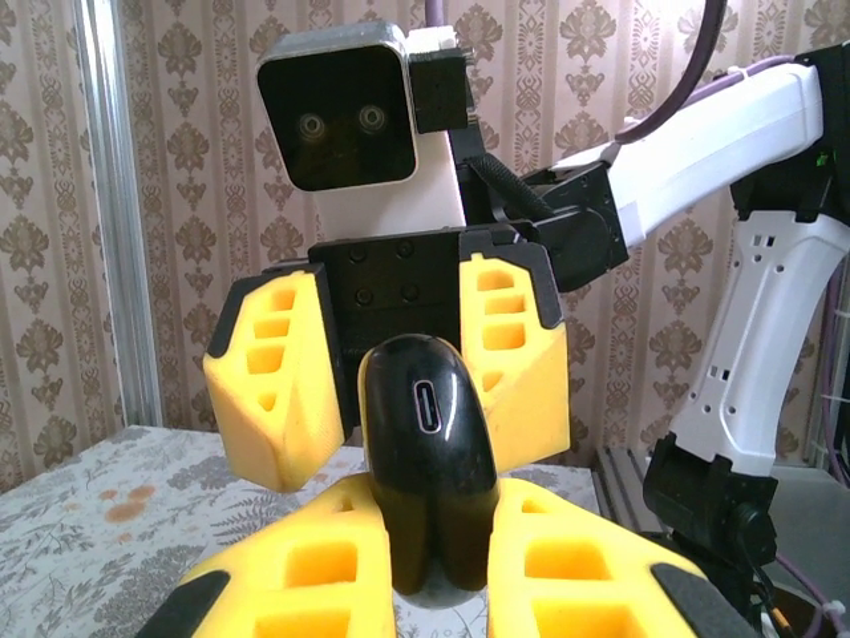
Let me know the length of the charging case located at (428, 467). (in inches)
About 1.6 in.

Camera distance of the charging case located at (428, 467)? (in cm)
About 7.4 cm.

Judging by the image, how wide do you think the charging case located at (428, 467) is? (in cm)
About 1.9 cm.

